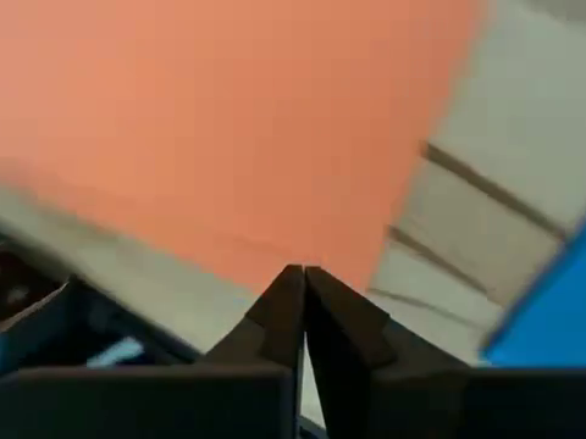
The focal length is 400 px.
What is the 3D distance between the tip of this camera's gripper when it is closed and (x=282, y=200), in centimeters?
5.7

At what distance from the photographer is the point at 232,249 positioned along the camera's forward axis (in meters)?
0.173

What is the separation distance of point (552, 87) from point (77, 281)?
0.219 meters

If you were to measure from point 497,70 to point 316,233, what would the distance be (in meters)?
0.083

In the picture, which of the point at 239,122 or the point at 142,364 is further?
the point at 142,364

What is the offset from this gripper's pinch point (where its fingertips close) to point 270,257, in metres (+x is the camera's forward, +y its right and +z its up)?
(0.059, -0.014, 0.002)

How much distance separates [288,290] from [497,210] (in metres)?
0.092

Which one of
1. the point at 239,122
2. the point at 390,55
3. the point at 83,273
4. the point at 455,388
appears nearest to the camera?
the point at 455,388

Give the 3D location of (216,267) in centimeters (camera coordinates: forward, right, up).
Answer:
(17.8, -3.5, -2.2)

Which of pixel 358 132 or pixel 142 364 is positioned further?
pixel 142 364

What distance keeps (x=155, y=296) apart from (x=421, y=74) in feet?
0.501

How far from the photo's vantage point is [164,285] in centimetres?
18.9

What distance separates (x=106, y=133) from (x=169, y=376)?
16.6 centimetres

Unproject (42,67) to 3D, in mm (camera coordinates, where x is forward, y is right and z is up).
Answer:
(172, -114, 69)

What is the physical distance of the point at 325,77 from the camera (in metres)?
0.142

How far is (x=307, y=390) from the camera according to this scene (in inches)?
7.23

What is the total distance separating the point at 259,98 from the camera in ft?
0.493

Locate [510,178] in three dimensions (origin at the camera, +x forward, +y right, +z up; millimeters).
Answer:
(136, 73, 14)

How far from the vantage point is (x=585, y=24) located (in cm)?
11.9

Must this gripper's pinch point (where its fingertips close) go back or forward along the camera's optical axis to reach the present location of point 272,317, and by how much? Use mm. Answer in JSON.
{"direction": "back", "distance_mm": 38}

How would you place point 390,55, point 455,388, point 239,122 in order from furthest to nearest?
point 239,122 → point 390,55 → point 455,388

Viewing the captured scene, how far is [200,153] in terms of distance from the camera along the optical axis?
0.163m

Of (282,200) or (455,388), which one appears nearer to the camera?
(455,388)

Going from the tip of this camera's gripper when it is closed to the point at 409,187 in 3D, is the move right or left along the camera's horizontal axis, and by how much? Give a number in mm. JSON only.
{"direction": "right", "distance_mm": 38}

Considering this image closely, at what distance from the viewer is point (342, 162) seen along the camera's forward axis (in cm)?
14.9

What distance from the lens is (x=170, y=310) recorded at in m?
0.193

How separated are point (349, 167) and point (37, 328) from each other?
6.20 inches
